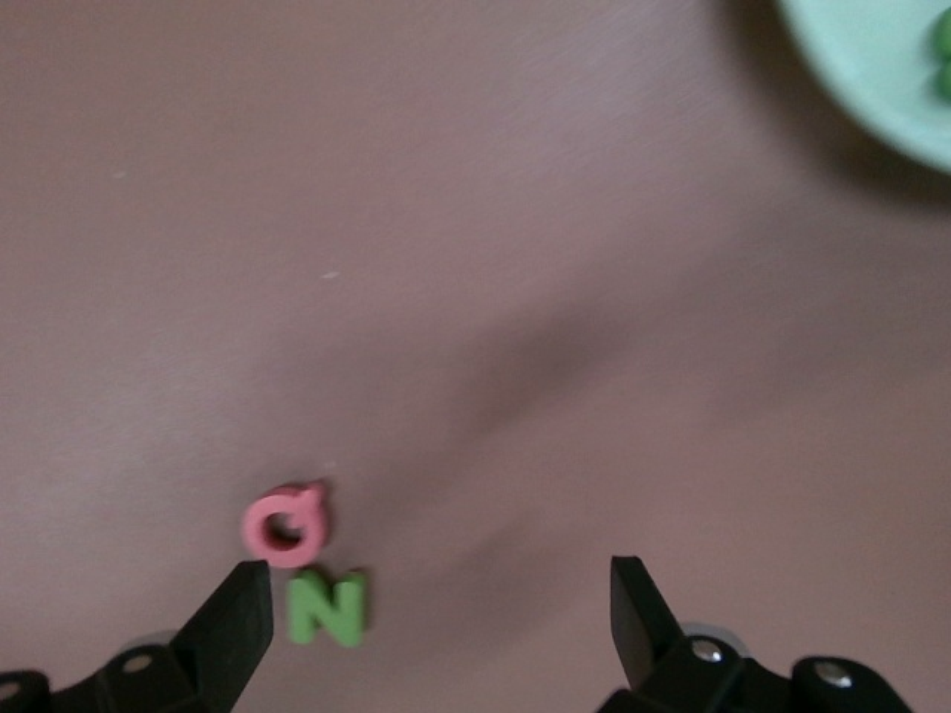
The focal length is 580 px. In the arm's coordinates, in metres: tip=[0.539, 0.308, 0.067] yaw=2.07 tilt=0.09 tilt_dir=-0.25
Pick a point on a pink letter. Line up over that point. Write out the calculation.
Pink letter: at (294, 501)
Going straight down, the gripper lands at: (462, 471)
Error right in the image ≈ -0.068 m
Error up in the image ≈ -0.011 m
Image right, in the arm's axes = (cos(yaw), sin(yaw)) = (cos(2.07), sin(2.07)) = (-0.479, 0.878)
Image up, in the arm's axes = (-sin(yaw), cos(yaw)) = (-0.878, -0.479)
Move = error right × image right + error up × image up = -0.068 × (-0.479, 0.878) + (-0.011) × (-0.878, -0.479) = (0.042, -0.054) m
Target = tip + move = (0.539, 0.308) + (0.042, -0.054) = (0.581, 0.254) m
Length of the move = √(0.042² + (-0.054)²) = 0.068 m
Already lined up (within 0.02 m)? 0.068 ≥ 0.02, so no
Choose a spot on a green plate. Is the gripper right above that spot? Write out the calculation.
Green plate: at (870, 51)
Going straight down, the gripper lands at: (462, 471)
Error right in the image ≈ 0.140 m
Error up in the image ≈ 0.155 m
Image right, in the arm's axes = (cos(yaw), sin(yaw)) = (cos(2.07), sin(2.07)) = (-0.479, 0.878)
Image up, in the arm's axes = (-sin(yaw), cos(yaw)) = (-0.878, -0.479)
Move = error right × image right + error up × image up = 0.140 × (-0.479, 0.878) + 0.155 × (-0.878, -0.479) = (-0.203, 0.049) m
Target = tip + move = (0.539, 0.308) + (-0.203, 0.049) = (0.336, 0.357) m
Length of the move = √((-0.203)² + 0.049²) = 0.209 m
Lined up (within 0.02 m)? 0.209 ≥ 0.02, so no
